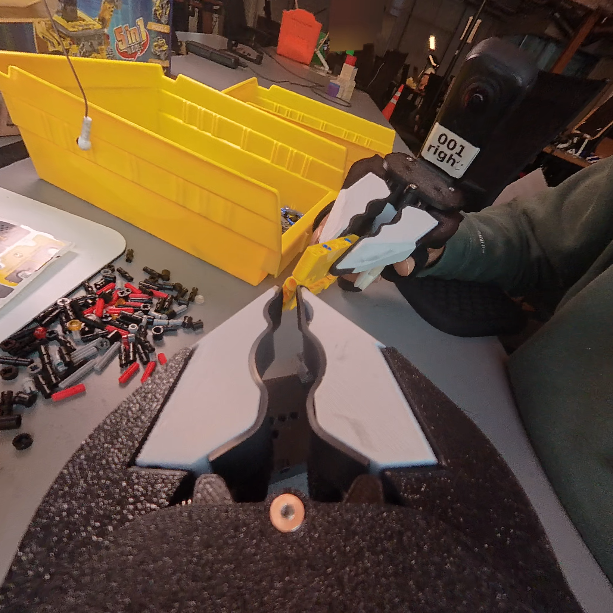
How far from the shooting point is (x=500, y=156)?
1.110 metres

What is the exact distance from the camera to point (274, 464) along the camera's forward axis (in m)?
0.158

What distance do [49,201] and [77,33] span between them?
239 mm

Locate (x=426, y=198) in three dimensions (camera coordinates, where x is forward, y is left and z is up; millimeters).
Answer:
(237, -90, 80)

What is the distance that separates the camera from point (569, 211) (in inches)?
13.66

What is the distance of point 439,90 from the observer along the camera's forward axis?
4293mm

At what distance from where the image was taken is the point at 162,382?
0.265 feet

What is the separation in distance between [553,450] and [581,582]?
3.14 inches

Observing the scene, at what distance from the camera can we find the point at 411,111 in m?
4.895

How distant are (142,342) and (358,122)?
57.4 cm

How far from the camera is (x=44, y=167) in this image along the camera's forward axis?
304mm

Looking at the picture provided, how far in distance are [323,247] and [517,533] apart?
12.9 centimetres

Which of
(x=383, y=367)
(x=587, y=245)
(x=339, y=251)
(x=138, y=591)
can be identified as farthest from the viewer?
(x=587, y=245)

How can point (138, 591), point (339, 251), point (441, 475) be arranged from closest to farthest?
point (138, 591) < point (441, 475) < point (339, 251)

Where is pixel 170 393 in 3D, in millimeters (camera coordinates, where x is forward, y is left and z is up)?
(78, 36, -24)

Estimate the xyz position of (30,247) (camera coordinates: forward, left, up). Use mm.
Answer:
(231, 218, 45)

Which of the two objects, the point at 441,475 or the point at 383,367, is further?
the point at 383,367

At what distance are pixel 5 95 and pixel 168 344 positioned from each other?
0.272 metres

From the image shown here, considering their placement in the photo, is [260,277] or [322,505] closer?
[322,505]

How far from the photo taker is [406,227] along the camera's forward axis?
0.209 metres

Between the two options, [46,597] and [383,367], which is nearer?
[46,597]

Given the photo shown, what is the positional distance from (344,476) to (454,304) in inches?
12.96

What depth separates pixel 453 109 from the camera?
0.229m
